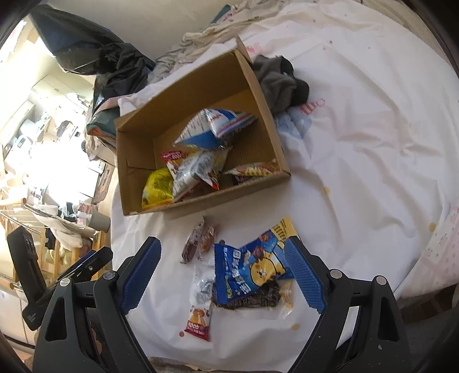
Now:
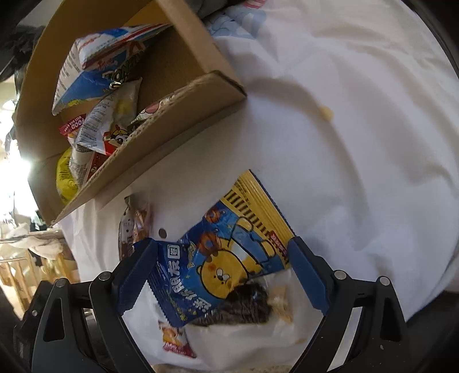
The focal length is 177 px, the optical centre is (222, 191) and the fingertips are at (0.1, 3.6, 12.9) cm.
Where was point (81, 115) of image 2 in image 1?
[179, 151]
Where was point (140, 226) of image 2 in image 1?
[208, 235]
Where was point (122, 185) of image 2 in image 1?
[198, 208]
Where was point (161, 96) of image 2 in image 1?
[242, 162]
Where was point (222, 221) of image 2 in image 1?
[269, 241]
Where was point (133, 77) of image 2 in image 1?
[227, 143]
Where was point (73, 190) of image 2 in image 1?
[160, 198]
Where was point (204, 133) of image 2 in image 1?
[264, 190]
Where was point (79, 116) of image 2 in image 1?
[178, 151]
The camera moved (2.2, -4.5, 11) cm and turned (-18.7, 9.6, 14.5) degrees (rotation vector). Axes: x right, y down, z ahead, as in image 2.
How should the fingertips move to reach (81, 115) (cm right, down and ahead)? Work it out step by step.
Match in image 1: (179, 151)
Lens distortion: too large to triangulate
Depth: about 15.8 cm
Right of the camera: about -18.2 cm
Down from the camera: about -9.7 cm
Offset = (right, down, depth) - fingertips = (-18.2, -9.7, 15.8) - (0.1, 3.6, 12.9) = (-18.3, -13.3, 2.9) cm
Would the fingertips close on that exact spot? no
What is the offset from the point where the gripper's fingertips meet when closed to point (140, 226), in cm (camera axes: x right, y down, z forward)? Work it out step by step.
Match in image 1: (208, 235)
Lens distortion: too large to triangulate
Depth: about 15.9 cm
Right of the camera: about -8.1 cm
Down from the camera: about 3.5 cm
Offset = (right, down, depth) - fingertips = (-8.1, 3.5, 15.9) - (0.1, 3.6, 12.9) = (-8.2, -0.1, 3.0) cm
Would the fingertips close on that exact spot? no
